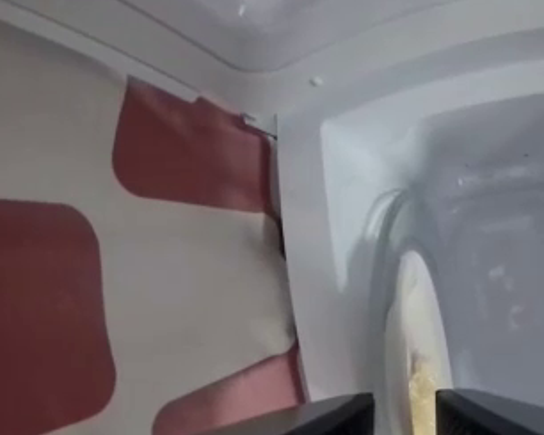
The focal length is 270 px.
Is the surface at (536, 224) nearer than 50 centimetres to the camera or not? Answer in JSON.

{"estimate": true}

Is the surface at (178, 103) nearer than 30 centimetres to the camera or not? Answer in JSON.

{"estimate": true}

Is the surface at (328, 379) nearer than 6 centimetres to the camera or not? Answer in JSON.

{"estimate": false}

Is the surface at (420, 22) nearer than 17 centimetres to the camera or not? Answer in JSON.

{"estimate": true}

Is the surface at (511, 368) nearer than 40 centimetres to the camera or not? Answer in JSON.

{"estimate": true}

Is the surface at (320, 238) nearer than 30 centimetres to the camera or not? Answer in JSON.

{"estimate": true}

